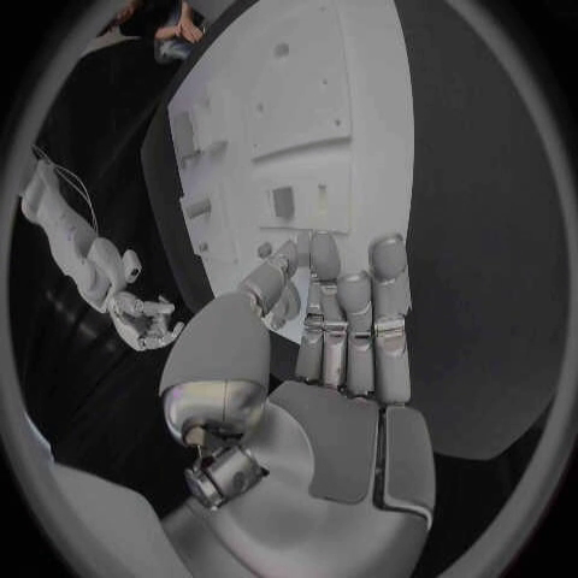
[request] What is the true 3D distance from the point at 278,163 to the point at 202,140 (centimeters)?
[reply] Approximately 12.6 centimeters.
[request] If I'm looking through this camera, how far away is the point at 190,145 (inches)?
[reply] That's 7.3 inches.
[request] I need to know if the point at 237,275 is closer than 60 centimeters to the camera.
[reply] yes
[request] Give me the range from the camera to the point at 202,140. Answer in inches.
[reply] 6.7 inches or so.
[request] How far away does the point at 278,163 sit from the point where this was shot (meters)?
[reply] Somewhere near 0.155 meters.
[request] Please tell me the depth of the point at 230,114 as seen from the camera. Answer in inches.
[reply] Its depth is about 6.0 inches.
